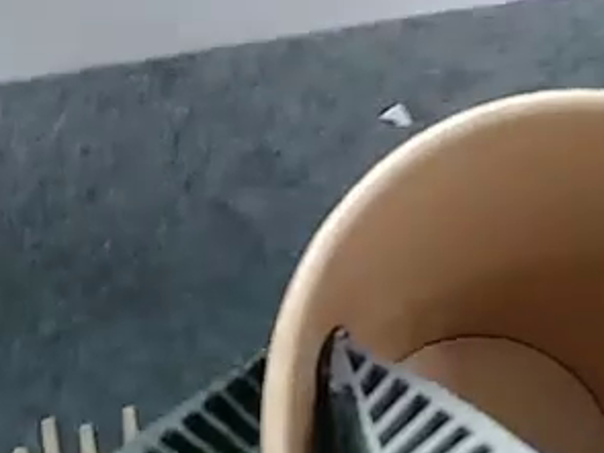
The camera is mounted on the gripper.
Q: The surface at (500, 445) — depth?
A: approximately 3.9 inches
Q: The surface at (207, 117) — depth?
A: approximately 16.0 inches
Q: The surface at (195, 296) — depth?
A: approximately 14.5 inches
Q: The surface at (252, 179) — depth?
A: approximately 15.4 inches
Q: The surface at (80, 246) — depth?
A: approximately 15.0 inches
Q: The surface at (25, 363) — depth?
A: approximately 14.2 inches
